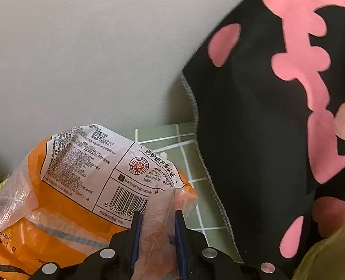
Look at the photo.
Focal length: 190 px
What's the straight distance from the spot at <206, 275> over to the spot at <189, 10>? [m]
approx. 0.274 metres
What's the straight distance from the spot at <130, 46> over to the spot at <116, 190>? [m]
approx. 0.204 metres
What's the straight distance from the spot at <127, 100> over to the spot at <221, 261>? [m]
approx. 0.282 metres
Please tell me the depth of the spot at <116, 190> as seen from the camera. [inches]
approx. 4.7 inches
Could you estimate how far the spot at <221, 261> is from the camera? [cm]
approx. 6.1 centimetres
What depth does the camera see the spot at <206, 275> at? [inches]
approx. 2.3 inches
